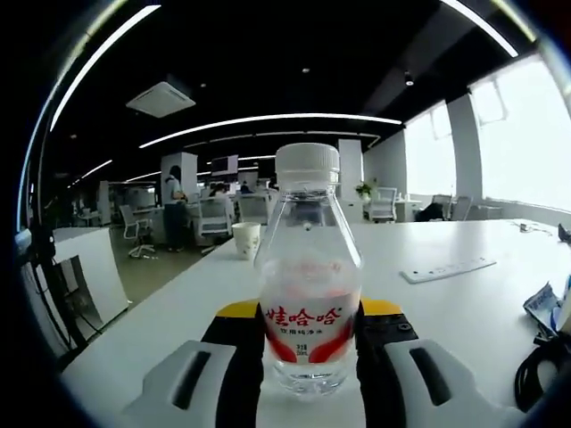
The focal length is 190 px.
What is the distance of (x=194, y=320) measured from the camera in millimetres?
192

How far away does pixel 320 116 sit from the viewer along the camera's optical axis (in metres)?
3.675

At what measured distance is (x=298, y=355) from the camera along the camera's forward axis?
0.277 ft

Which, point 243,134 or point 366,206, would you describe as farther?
point 243,134

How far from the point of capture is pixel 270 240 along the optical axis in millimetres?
88

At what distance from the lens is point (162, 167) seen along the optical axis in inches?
166.51

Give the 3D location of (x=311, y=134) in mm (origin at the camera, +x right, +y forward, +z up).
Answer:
(262, 5266, 2590)

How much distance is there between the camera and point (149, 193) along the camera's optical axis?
3.578m

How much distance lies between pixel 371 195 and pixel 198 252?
3.094 metres

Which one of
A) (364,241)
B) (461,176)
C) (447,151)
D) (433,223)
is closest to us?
(364,241)

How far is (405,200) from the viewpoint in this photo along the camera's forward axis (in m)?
3.037

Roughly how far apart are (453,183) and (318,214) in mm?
3467

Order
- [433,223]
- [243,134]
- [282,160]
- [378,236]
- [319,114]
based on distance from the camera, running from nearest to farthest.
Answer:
[282,160] < [378,236] < [433,223] < [319,114] < [243,134]

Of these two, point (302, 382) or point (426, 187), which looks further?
point (426, 187)

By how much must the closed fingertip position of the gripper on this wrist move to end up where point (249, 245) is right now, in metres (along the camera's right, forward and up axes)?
(-0.123, 0.300, -0.009)

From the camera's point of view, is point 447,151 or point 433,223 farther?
point 447,151

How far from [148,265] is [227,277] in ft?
9.639

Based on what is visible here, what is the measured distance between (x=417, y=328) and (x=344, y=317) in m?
0.163

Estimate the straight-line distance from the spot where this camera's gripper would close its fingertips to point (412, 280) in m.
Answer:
0.262

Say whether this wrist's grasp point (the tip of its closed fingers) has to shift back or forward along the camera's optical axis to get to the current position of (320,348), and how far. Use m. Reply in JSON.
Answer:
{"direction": "back", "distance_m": 0.041}

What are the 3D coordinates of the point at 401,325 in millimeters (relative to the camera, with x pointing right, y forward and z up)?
(46, 69, -48)

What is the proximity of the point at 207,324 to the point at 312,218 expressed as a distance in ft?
0.691

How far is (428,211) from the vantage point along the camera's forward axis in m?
2.123

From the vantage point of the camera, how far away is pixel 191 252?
2.831 meters

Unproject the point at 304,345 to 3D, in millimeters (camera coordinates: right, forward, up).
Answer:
(1, 82, -65)

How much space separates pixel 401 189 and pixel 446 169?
1613 millimetres

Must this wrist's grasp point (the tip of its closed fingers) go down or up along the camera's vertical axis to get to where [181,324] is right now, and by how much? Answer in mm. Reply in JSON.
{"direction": "down", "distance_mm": 84}
